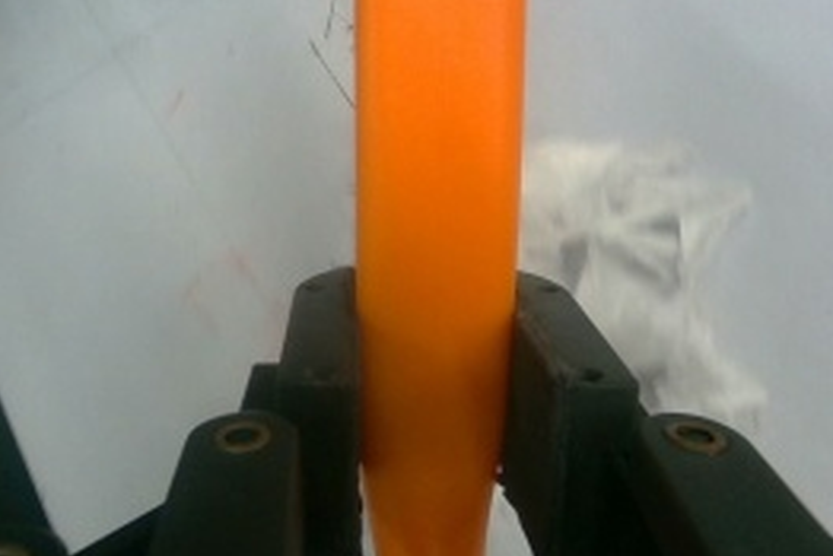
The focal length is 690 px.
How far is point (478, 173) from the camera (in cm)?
8.5
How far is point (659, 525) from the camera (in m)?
0.064
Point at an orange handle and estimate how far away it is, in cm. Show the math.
Location: (440, 147)
Edges: (357, 289), (513, 289)
Apparent span = 513 - 357 = 156 px
True span ≈ 2.0 cm
Distance = focal length * true span / apparent span = 690 * 2.0 / 156 = 8.8 cm
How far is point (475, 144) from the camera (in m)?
0.084
